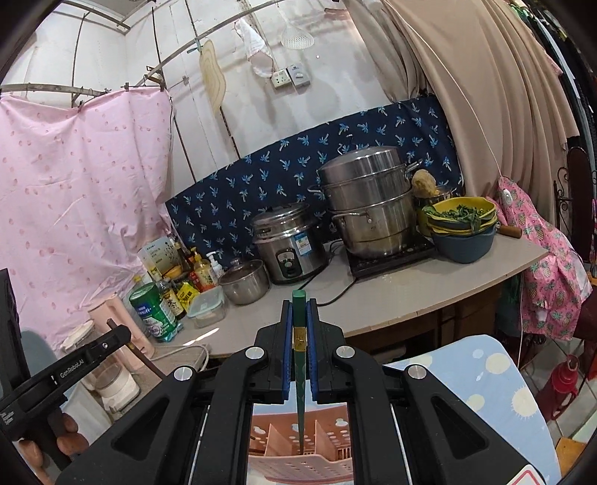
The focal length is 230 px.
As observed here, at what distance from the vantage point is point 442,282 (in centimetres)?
52.7

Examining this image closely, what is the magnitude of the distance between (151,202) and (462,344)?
50.17 inches

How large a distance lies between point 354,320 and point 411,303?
0.490 ft

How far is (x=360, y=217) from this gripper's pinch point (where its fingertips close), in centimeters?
55.8

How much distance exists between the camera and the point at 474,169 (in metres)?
0.727

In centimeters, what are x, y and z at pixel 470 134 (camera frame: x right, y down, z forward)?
(70.7, -48.1, 67.4)

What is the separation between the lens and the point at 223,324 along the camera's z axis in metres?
0.733

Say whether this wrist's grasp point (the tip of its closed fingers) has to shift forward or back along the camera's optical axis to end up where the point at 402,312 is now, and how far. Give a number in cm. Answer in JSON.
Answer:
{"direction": "forward", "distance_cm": 36.8}

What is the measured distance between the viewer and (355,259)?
745 mm

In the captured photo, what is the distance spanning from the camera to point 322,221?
1046mm

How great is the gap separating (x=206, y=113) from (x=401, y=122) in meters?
0.973

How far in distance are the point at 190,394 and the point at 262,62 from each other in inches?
40.69

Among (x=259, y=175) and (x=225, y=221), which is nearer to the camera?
(x=259, y=175)

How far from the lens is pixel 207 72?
74.2cm

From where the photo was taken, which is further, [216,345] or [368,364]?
[216,345]

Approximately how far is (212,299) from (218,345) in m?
0.213

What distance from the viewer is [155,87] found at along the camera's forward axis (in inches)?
32.74

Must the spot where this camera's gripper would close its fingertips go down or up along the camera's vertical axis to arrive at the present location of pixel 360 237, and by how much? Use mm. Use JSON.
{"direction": "up", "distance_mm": 77}

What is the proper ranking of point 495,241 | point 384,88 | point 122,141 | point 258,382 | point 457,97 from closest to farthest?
point 258,382 < point 495,241 < point 457,97 < point 122,141 < point 384,88

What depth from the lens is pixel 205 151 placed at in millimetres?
1074

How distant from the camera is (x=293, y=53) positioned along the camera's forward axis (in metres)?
0.861

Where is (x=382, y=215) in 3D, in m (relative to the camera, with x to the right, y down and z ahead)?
(0.234, -0.100, 0.626)

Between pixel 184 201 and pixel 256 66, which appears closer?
pixel 256 66

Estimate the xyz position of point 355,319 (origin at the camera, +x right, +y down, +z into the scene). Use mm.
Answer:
(136, 168, 540)

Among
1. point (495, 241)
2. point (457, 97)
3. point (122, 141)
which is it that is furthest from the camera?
point (122, 141)

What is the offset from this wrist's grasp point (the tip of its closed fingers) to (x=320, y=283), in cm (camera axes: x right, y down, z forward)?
(6.7, 7.5, 65.1)

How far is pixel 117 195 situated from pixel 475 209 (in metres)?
1.330
